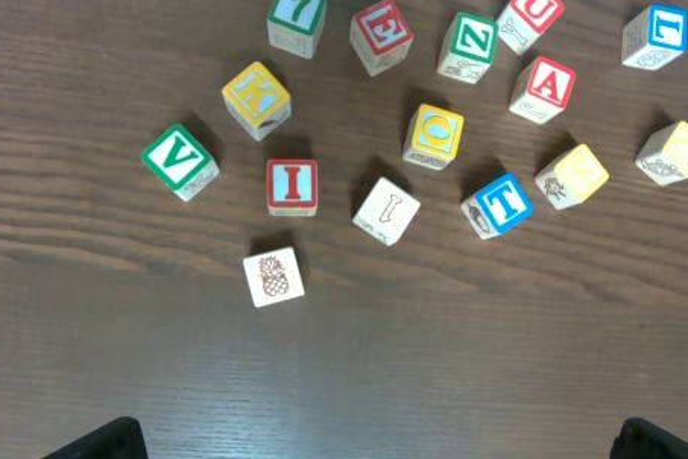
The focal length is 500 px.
Prompt: Should I tell a person facing the camera to turn to their left from the cube at <573, 175> to find the block at <255, 94>?
Response: No

Prompt: Which way would a fan aimed from the block at <255, 94> at the cube at <573, 175> push the air, left or right as seen by the camera?
Response: Right

Prompt: Cropping in from just one edge, from which edge, bottom or top, would the cube at <573, 175> survive longer than the block at <255, 94>?
Response: Top

